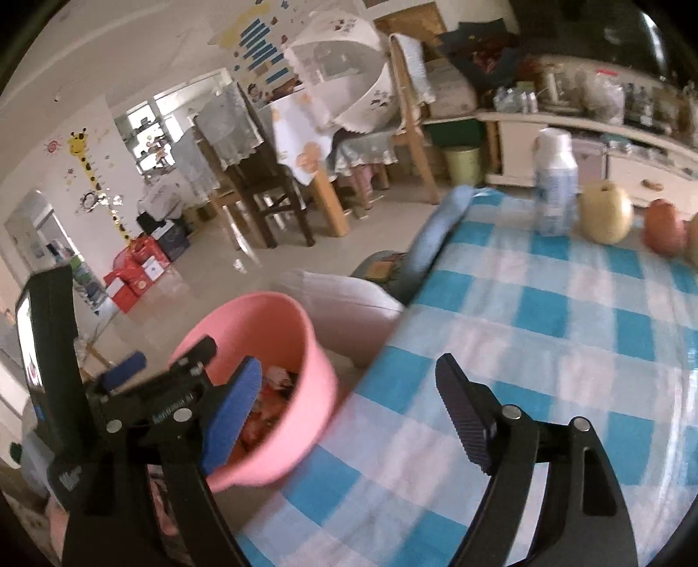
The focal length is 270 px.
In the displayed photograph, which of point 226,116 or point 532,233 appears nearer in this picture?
point 532,233

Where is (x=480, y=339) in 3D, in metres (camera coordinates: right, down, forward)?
(0.115, 0.045, 0.216)

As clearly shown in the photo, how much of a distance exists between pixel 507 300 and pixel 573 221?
0.17 metres

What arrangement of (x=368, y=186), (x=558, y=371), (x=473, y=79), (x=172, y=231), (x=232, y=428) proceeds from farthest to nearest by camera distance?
(x=172, y=231) > (x=368, y=186) > (x=473, y=79) > (x=558, y=371) > (x=232, y=428)

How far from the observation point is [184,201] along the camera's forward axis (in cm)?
258.3

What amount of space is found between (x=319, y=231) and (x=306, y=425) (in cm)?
143.6

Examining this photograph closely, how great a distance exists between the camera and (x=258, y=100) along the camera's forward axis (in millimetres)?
1906

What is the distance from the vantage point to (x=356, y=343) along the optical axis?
0.31 meters

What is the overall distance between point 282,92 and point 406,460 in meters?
1.92

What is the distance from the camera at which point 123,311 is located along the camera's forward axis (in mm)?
2018

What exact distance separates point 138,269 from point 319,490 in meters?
2.87

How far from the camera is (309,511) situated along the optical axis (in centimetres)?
15.0

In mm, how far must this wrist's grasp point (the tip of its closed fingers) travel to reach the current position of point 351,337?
187

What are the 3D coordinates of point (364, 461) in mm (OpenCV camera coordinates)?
(10, 131, 173)

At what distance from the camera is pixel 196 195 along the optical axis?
1426 mm

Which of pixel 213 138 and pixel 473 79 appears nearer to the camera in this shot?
pixel 473 79

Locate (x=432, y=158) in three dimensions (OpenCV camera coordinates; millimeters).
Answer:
(467, -743, 1364)

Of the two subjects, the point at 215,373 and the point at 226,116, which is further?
the point at 226,116

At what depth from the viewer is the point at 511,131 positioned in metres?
0.90

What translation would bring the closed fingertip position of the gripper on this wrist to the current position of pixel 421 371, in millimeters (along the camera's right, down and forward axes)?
(59, 34, 87)

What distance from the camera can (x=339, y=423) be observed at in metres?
0.20

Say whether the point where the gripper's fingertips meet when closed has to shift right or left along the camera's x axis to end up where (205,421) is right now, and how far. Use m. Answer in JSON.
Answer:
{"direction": "left", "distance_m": 0.047}

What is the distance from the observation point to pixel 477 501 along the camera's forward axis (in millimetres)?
121

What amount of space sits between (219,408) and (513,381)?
0.20 metres

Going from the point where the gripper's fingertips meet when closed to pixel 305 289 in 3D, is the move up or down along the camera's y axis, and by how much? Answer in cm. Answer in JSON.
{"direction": "up", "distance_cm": 3.5}

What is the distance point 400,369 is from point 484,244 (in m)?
0.20

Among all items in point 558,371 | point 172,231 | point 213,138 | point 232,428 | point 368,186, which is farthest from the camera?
point 172,231
